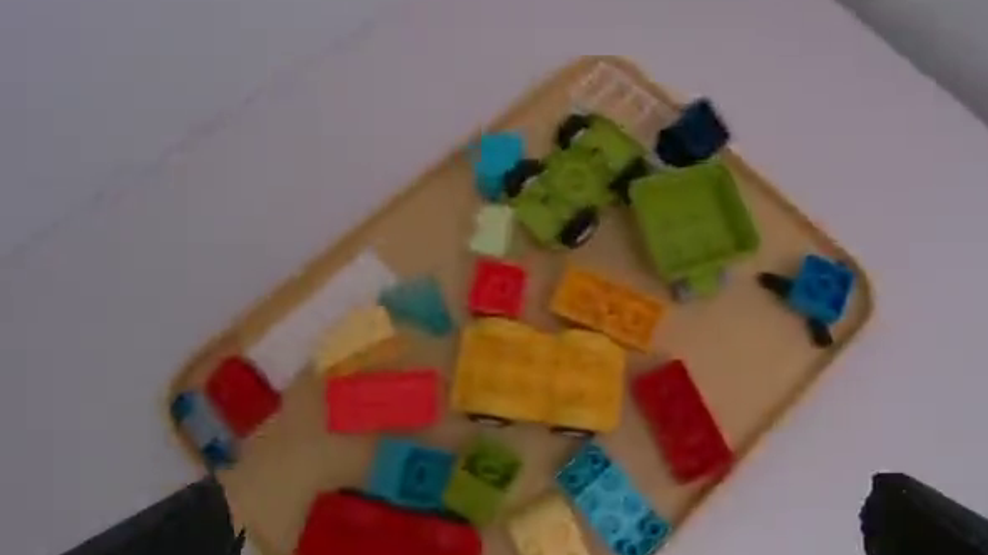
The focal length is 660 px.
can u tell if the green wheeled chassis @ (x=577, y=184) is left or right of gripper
right
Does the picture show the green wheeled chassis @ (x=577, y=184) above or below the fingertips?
In the picture, the green wheeled chassis @ (x=577, y=184) is above the fingertips.
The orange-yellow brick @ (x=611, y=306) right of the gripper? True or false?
True.
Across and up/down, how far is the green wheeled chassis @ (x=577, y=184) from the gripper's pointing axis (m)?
You'd move 0.017 m to the right and 0.059 m down.
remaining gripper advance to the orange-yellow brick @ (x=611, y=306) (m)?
About 0.276 m, forward only.
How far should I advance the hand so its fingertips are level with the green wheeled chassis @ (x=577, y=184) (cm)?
It's 33.0 cm.
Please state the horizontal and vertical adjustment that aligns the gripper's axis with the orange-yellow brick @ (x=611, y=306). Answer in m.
Aligning the claw with the orange-yellow brick @ (x=611, y=306) in the gripper's own frame takes 0.037 m to the right and 0.118 m down.
